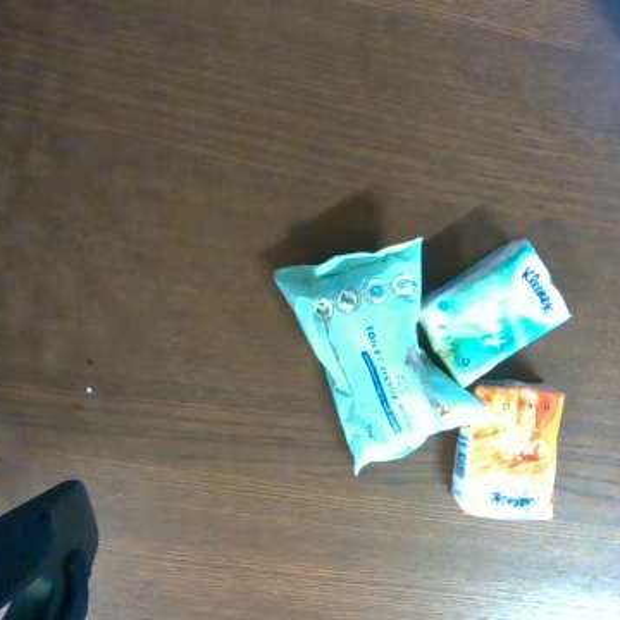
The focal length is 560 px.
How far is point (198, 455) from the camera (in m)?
0.320
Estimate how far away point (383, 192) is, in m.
0.326
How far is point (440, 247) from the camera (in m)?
0.331
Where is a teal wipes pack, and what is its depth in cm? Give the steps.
Pixel: (352, 295)
Edge pixels: (346, 254), (419, 444)
Size in the image = sqrt((419 - 346)^2 + (444 - 254)^2) = 204 px
Real size: about 10.8 cm
Depth = focal length * real size / size in the image = 560 * 10.8 / 204 = 29.6 cm
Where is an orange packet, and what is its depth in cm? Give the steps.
Pixel: (505, 464)
Edge pixels: (501, 519), (513, 385)
Size in the image = sqrt((513 - 501)^2 + (519 - 385)^2) = 135 px
Real size: about 7.8 cm
Depth = focal length * real size / size in the image = 560 * 7.8 / 135 = 32.4 cm
